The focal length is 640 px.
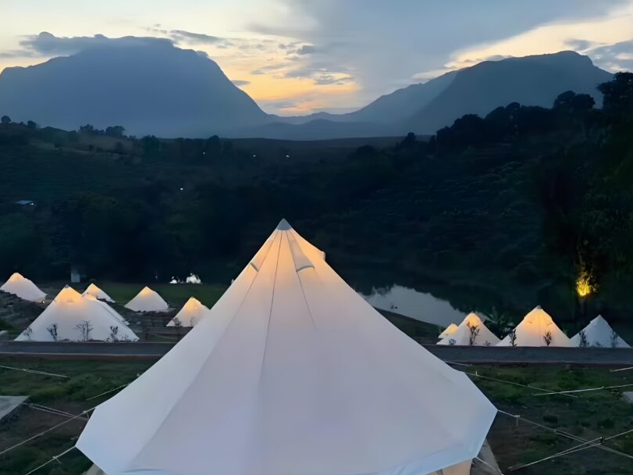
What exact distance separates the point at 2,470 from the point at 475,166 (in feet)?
196

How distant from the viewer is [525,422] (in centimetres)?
754

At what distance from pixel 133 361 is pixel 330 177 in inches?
2074

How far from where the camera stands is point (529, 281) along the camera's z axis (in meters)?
38.6

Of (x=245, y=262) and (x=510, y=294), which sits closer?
(x=510, y=294)

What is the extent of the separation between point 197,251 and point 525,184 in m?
28.8

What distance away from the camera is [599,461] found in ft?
20.9

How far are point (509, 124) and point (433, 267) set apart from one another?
2708 centimetres

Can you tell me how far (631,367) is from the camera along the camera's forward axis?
9.86 metres

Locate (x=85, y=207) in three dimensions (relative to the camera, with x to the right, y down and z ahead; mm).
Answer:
(-17920, -2335, 49900)

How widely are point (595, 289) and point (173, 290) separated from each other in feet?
69.6

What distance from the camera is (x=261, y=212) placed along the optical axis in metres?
56.9

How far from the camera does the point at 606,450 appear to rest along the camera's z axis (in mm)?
6613

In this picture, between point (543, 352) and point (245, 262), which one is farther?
point (245, 262)

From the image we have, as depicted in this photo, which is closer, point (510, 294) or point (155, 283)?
point (510, 294)

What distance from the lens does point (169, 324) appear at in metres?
19.5

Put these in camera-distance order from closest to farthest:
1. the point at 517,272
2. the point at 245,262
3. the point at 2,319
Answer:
the point at 2,319, the point at 517,272, the point at 245,262

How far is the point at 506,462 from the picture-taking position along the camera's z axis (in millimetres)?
6385

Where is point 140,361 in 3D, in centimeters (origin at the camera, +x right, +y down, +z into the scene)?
(-307, 216, 1127)

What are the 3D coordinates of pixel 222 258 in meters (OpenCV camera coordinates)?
(-7.63, 1.73, 51.93)

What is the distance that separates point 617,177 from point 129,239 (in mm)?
40265

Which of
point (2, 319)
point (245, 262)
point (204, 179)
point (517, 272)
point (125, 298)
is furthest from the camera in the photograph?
point (204, 179)

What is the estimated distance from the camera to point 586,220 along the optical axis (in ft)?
78.1
